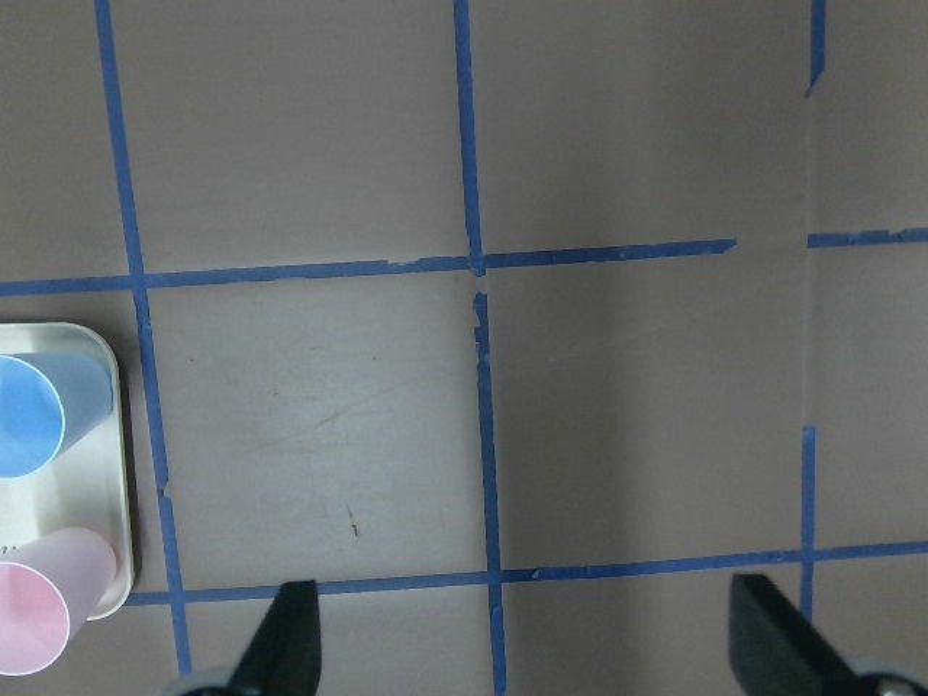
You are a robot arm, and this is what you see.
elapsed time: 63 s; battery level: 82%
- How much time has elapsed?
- 63 seconds have elapsed.
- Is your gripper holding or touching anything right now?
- No, the gripper's fingers are open with nothing between them.
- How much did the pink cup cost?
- I can't tell from the photo.
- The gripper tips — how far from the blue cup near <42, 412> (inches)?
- roughly 17.4 inches
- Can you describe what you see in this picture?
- A blue cup and a pink cup lie on their sides in a pale tray at the left, on a grey-brown surface marked with a grid of blue tape, with two dark gripper fingers at the bottom edge.
